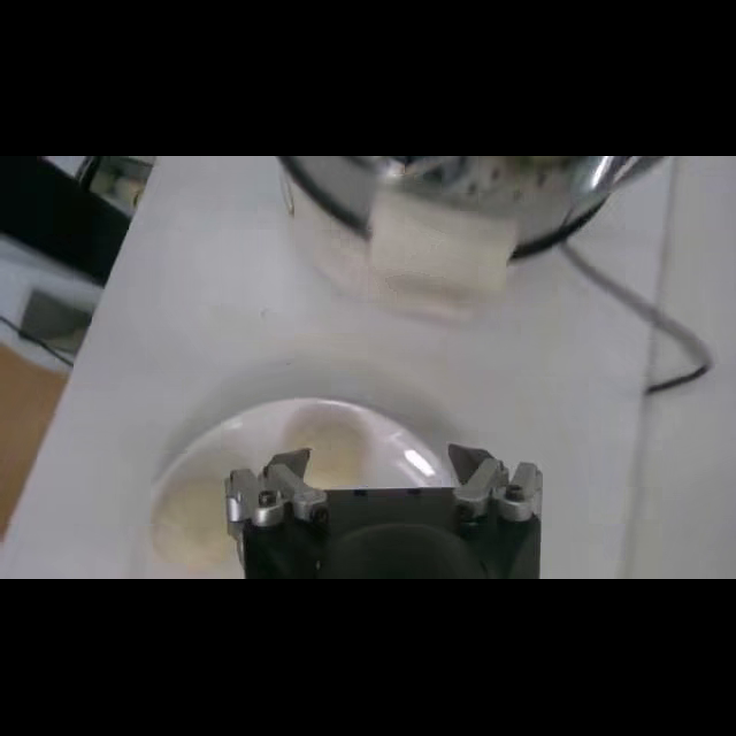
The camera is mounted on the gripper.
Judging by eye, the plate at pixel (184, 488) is 34 centimeters from the camera.
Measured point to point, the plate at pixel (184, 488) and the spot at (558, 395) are 39 centimeters apart.
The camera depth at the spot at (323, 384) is 39 centimeters.
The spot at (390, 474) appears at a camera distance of 37 centimeters.
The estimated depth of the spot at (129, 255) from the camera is 39 centimeters.
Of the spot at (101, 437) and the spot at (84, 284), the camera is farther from the spot at (84, 284).
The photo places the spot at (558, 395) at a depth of 42 centimeters.
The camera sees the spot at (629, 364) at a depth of 43 centimeters.
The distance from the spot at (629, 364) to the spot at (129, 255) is 56 centimeters.
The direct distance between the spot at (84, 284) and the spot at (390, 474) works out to 90 centimeters.
